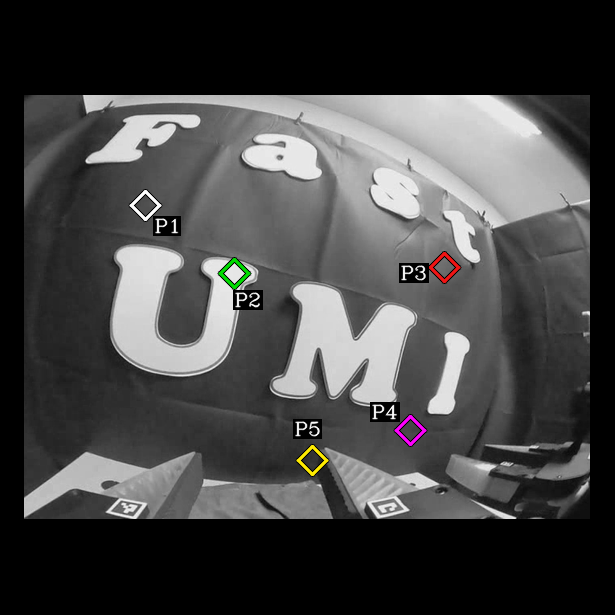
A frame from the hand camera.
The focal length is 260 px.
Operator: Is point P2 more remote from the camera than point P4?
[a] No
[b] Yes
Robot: [a]
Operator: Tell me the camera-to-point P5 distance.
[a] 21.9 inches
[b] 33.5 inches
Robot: [a]
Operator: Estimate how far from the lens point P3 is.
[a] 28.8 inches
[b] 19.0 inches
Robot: [a]
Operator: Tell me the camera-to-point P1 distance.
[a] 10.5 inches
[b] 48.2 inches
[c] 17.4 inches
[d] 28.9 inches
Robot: [c]
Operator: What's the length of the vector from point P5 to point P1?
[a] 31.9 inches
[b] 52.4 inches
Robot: [a]
